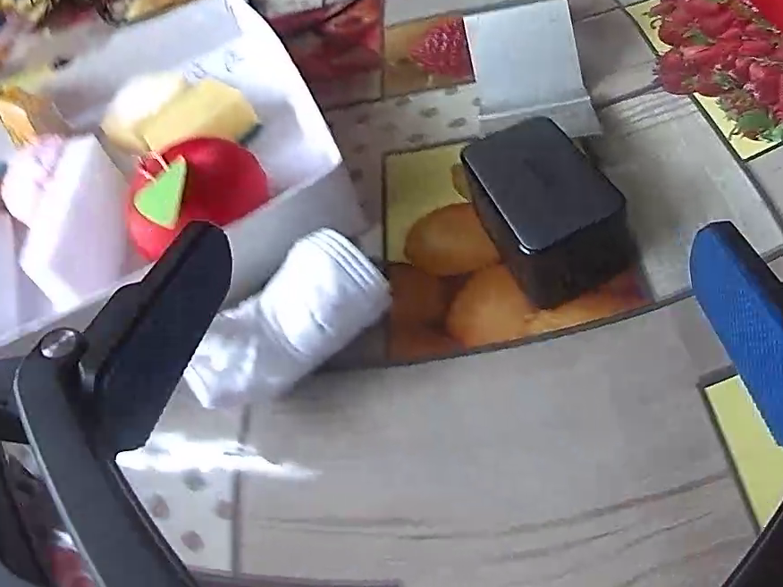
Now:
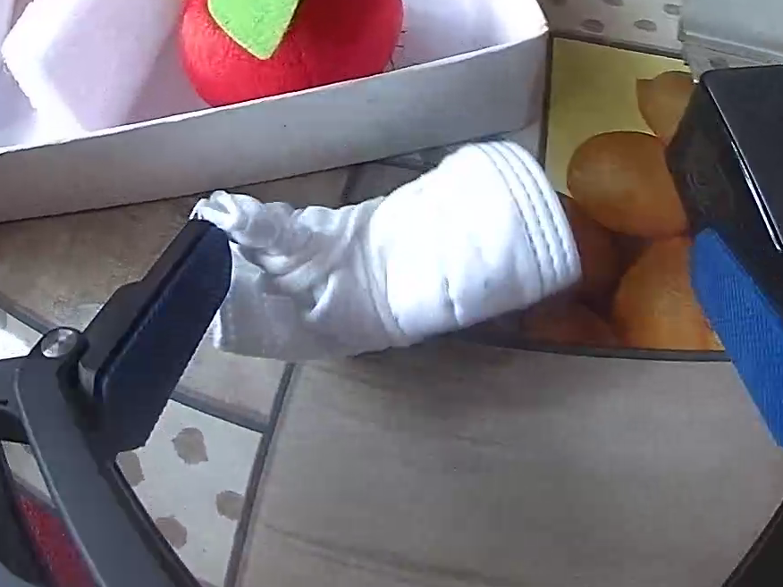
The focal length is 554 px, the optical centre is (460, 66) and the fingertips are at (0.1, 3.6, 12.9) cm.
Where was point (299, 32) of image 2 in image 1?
[188, 206]
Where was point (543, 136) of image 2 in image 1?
[384, 229]
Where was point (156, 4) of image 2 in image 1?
[113, 214]
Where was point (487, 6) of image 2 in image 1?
[326, 154]
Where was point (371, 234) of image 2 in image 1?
[263, 307]
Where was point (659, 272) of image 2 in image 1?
[481, 293]
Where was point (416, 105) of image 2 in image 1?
[281, 231]
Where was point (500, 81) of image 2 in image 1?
[331, 204]
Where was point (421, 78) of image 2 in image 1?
[273, 215]
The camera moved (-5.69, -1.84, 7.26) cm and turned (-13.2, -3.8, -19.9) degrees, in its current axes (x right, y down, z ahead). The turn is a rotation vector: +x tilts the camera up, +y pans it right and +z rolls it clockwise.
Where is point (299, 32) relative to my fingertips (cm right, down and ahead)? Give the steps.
Match in image 1: (188, 206)
Lens distortion: too large to triangulate
Estimated depth: about 13.7 cm
Right of the camera = (x - centre x) * depth / focal length = (299 - 460) * 13.7 / 554 = -4.0 cm
Down from the camera = (y - centre y) * depth / focal length = (32 - 66) * 13.7 / 554 = -0.8 cm
Offset = (right, down, depth) - fingertips = (-4.0, -0.8, 13.7) - (0.1, 3.6, 12.9) = (-4.1, -4.4, 0.8) cm
Between the fingers? no
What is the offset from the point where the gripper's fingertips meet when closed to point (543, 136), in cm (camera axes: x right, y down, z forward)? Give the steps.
Match in image 1: (384, 229)
Lens distortion: small
Without the rotation = (384, 229) rotated by (13.2, 3.8, 19.9) degrees = (395, 71)
Parallax in x = 395 - 543 = -148 px
Pixels from centre = 395 - 460 = -65 px
Depth = (focal length * move right - pixels from centre * move ahead) / parallax = (554 * (-5.69) - (-65) * 7.26) / (-148) = (-3152.26 - (-471.9)) / (-148) = -2680.36 / (-148) = 18.1 cm
Right of the camera = (x - centre x) * depth / focal length = (543 - 460) * 18.1 / 554 = 2.7 cm
Down from the camera = (y - centre y) * depth / focal length = (136 - 66) * 18.1 / 554 = 2.3 cm
Offset = (right, down, depth) - fingertips = (2.7, 2.3, 18.1) - (0.1, 3.6, 12.9) = (2.6, -1.3, 5.2) cm
Between the fingers? no
